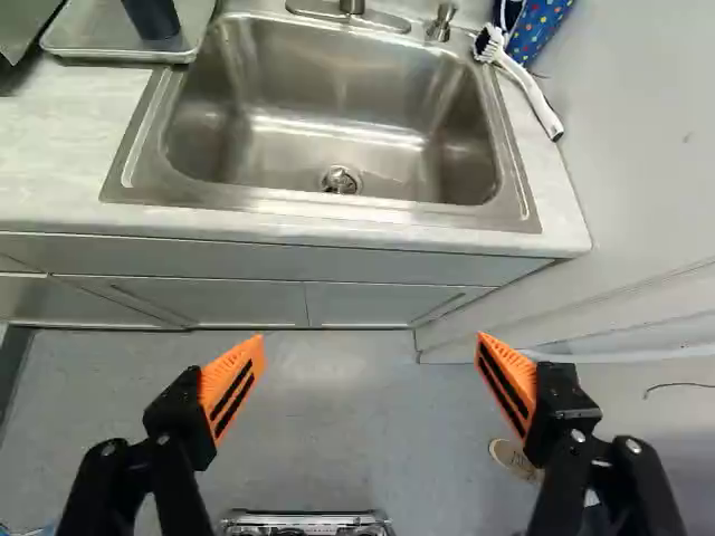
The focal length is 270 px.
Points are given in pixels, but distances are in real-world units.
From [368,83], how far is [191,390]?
0.72 m

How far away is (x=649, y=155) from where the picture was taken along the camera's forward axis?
0.39 meters

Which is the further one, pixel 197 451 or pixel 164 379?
pixel 164 379

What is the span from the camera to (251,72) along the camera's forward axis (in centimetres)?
57.9

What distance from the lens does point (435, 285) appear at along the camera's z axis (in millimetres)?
609

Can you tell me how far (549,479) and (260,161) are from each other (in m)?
0.72

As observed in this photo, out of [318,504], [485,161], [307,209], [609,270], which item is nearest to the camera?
[307,209]

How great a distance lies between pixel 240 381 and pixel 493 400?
133.0 cm

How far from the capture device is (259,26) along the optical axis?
514 mm

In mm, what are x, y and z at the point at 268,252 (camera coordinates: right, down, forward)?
(-154, -41, 415)

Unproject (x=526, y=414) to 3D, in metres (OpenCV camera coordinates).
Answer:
(0.073, 0.062, 0.122)

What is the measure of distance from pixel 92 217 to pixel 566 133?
0.78 metres

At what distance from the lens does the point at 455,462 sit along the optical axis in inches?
42.97

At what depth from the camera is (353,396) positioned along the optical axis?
3.616ft

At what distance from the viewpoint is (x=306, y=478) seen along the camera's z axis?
0.98 m

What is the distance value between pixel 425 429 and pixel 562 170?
1041 millimetres

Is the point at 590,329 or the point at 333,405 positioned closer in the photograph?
the point at 590,329

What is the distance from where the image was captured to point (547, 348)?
1.811 feet

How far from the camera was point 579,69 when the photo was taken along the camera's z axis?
48.7 cm

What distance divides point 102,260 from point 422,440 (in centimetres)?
116.5

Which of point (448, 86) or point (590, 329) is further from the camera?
point (448, 86)

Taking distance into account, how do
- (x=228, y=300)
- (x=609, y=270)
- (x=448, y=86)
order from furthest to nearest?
1. (x=228, y=300)
2. (x=448, y=86)
3. (x=609, y=270)

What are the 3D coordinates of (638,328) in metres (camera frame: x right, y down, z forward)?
(0.394, 0.071, 0.381)
